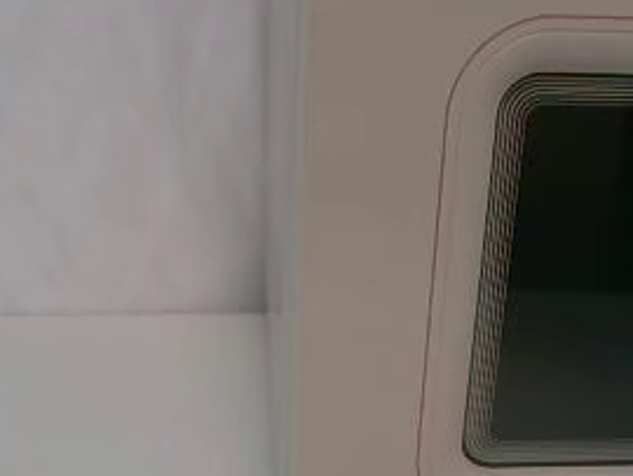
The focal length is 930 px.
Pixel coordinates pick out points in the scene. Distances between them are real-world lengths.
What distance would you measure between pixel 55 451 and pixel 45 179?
178 mm

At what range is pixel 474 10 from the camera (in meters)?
0.24

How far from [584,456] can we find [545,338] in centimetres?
4.8

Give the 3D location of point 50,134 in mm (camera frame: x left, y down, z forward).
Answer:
(154, -59, 542)

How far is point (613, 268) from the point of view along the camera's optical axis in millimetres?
275

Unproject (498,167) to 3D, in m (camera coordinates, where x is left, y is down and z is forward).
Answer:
(-0.050, -0.019, 0.257)

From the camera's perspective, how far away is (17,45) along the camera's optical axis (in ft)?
1.71

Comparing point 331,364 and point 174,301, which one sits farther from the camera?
point 174,301

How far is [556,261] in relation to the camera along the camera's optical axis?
272 mm

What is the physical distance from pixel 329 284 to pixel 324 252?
0.01m

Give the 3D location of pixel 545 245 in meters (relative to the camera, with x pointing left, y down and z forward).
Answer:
(-0.066, 0.002, 0.270)

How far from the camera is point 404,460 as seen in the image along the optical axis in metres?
0.29

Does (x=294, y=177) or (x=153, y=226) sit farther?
(x=153, y=226)

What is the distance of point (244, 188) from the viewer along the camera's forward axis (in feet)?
1.86

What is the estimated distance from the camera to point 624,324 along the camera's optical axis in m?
0.28

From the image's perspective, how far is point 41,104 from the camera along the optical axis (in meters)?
0.54

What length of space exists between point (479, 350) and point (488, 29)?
96 millimetres

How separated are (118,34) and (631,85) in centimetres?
34.4

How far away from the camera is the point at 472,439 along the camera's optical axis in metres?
0.29

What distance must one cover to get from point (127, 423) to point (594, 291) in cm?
27.3

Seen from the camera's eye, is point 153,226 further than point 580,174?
Yes
